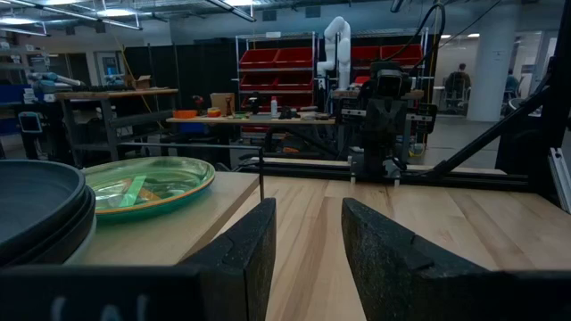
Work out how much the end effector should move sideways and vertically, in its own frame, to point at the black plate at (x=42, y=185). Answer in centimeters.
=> 17.5 centimeters left and 2.4 centimeters down
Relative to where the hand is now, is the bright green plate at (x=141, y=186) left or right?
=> Left
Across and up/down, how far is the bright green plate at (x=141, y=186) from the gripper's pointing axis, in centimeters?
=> 16.3 centimeters left and 7.0 centimeters down
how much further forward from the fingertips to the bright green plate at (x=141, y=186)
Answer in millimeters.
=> 176 millimeters
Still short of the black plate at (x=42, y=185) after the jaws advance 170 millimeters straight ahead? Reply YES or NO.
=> NO
